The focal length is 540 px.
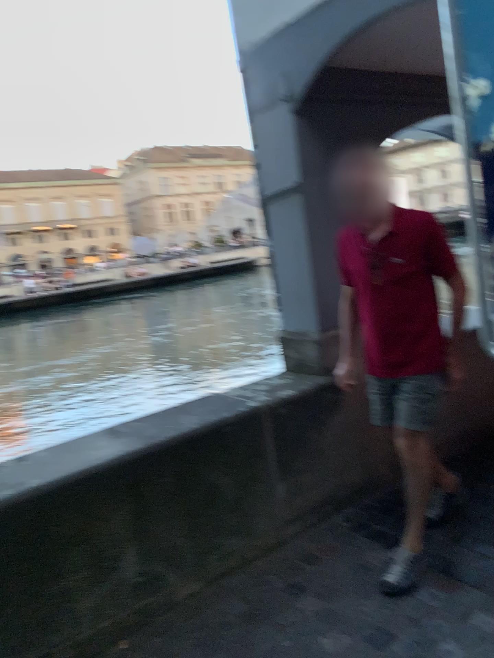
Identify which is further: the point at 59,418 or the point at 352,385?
the point at 352,385

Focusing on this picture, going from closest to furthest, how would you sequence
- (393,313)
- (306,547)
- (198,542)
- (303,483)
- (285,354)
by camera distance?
1. (393,313)
2. (198,542)
3. (306,547)
4. (303,483)
5. (285,354)

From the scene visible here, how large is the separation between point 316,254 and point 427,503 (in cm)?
136

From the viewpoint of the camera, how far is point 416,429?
215 cm

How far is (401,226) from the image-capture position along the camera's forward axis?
81.3 inches

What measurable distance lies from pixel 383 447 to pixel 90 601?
166 centimetres

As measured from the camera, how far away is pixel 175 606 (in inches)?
86.3

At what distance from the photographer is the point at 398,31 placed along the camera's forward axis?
2.39 m

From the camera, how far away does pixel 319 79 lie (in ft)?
8.93

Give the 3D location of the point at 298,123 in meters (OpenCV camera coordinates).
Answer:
(0.25, -0.96, 2.63)

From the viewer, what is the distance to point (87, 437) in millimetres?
2289

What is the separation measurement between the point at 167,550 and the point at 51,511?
0.53 m

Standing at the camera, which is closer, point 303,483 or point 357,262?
point 357,262

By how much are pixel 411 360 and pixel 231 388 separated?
94 cm

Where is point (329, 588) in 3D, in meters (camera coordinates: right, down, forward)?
(0.33, 1.06, 2.17)

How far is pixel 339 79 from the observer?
2.79 metres

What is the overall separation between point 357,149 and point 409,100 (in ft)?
1.62

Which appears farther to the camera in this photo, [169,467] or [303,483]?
[303,483]

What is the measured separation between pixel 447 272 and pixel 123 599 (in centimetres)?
176

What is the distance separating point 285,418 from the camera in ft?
8.41

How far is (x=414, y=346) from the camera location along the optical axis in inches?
84.1

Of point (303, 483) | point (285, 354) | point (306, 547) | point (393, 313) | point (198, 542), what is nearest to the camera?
point (393, 313)

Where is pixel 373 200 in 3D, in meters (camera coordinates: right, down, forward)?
(0.49, -0.46, 2.08)
